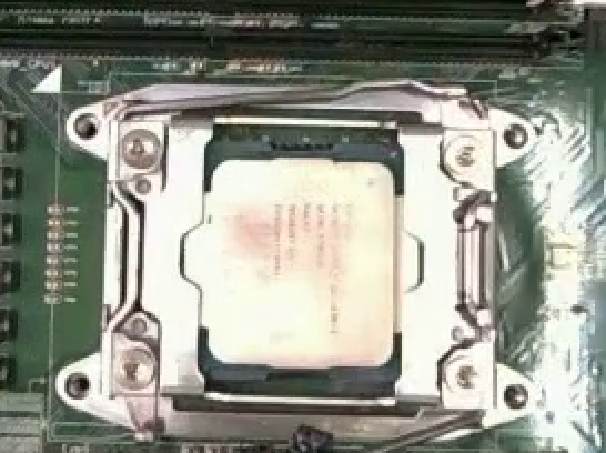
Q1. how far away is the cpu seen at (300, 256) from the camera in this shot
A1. Around 18.9 centimetres.

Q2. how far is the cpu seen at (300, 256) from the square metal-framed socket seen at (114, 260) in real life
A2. roughly 4.0 centimetres

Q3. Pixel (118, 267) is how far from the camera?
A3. 19.0 centimetres or so.

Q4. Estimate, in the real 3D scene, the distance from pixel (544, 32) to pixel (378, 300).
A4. About 6.8 centimetres.

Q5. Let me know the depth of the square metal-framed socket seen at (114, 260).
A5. I'd estimate 19.0 centimetres.

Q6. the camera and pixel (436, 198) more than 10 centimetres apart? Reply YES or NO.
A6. YES

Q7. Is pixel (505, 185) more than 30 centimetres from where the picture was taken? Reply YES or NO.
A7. NO

